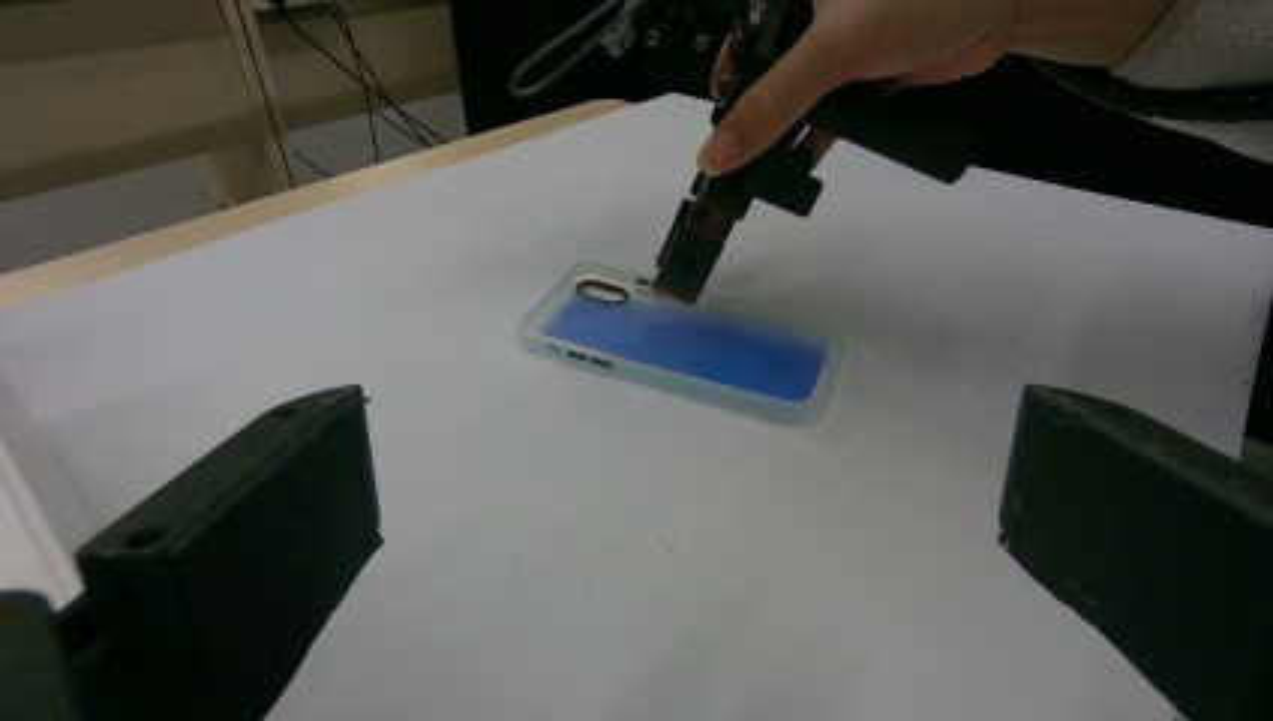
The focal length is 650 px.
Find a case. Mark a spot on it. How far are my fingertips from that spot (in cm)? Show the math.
Where the fingertips would meet: pixel (690, 404), depth ≈ 11.4 cm
Case: pixel (683, 352), depth ≈ 32.3 cm
Ahead = object depth - fingertip depth = 32.3 - 11.4 = 20.9 cm
Right of the fingertips ≈ 1.4 cm
Down from the fingertips ≈ -1.2 cm
Straight-line distance = √(ahead² + right² + down²) = √(20.9² + 1.4² + (-1.2)²) = 21.0 cm
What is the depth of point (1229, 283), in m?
0.401
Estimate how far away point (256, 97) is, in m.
1.600
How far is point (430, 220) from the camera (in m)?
0.439
